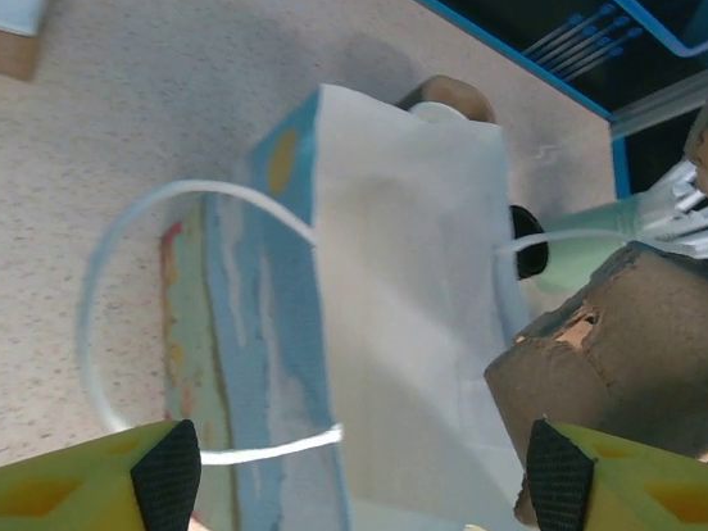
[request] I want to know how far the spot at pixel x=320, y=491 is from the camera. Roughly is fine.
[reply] 18 centimetres.
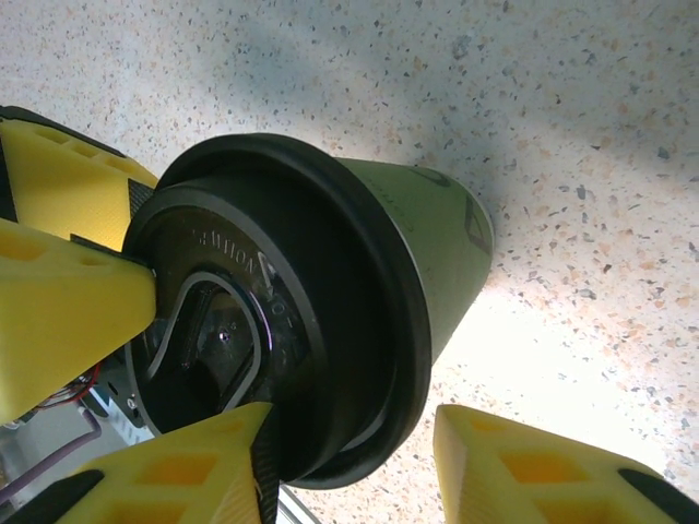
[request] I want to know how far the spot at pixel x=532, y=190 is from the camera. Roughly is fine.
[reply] 16 centimetres.
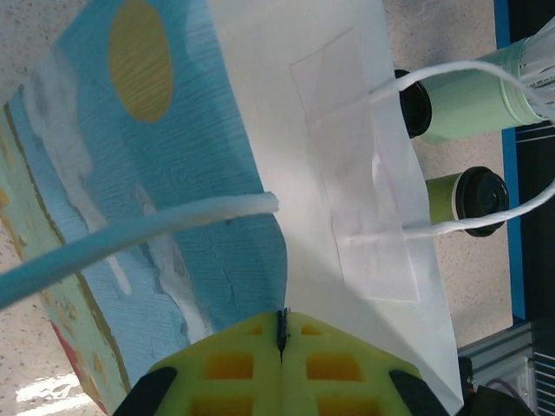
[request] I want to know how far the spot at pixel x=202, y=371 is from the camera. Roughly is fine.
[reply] 6 centimetres.
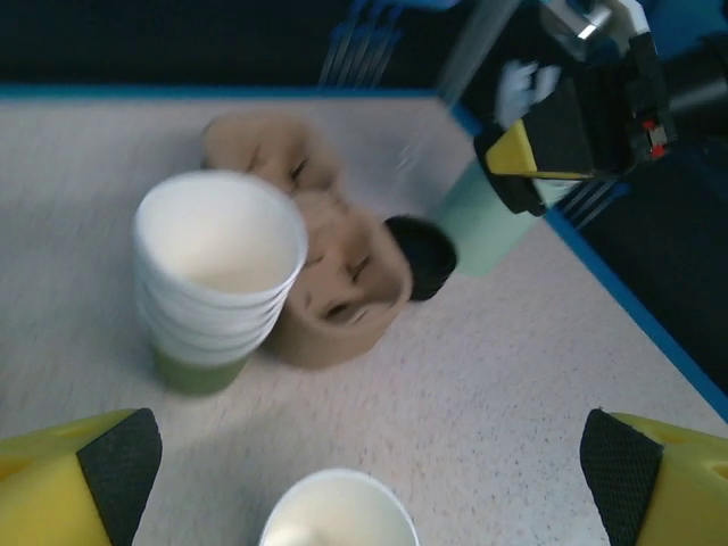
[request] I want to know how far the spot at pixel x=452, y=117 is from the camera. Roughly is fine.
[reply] 80 centimetres.
